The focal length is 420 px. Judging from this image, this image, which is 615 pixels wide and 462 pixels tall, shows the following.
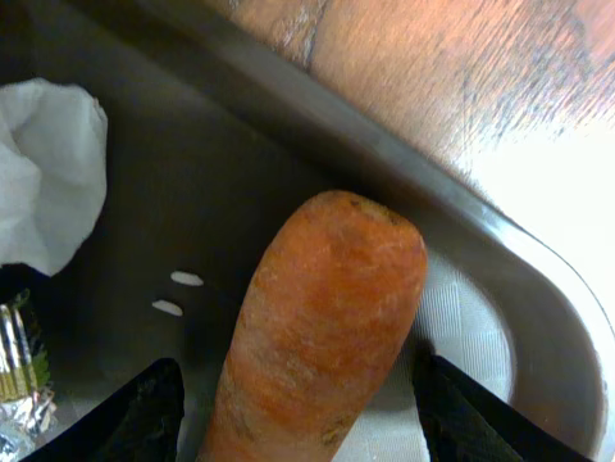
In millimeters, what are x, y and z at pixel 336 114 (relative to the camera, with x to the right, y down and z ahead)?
(5, -21, 75)

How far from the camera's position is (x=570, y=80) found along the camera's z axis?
76mm

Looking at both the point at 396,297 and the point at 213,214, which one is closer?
the point at 396,297

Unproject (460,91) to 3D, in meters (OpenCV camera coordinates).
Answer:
(0.029, -0.026, 0.078)

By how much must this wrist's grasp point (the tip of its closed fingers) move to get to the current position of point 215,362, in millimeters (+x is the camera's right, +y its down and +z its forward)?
(-19, -3, 4)

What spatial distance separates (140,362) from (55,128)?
57 millimetres

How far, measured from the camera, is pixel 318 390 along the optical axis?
0.07 meters

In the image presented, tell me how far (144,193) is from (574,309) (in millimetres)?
86

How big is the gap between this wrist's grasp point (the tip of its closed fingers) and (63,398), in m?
0.06

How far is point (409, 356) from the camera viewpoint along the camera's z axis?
0.309 ft

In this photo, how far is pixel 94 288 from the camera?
0.10m

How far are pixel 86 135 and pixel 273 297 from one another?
50 mm

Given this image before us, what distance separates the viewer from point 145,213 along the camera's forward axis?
8.8 centimetres

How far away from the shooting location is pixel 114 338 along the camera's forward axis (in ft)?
0.33

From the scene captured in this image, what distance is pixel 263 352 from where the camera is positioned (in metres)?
0.07

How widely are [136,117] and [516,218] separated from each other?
0.260ft

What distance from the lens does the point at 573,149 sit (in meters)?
0.08

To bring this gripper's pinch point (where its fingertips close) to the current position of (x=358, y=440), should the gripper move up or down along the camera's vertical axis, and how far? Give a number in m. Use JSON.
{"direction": "down", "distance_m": 0.018}

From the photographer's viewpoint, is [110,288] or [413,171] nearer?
[413,171]

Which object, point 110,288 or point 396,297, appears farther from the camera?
point 110,288

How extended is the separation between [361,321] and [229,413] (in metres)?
0.03

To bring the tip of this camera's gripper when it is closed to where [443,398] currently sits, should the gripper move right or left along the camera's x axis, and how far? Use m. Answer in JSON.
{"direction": "right", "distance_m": 0.029}

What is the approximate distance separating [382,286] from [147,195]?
0.175 ft

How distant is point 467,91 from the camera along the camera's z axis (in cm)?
7.8

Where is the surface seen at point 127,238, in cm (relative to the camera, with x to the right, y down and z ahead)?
(-4.0, 0.2, 9.1)
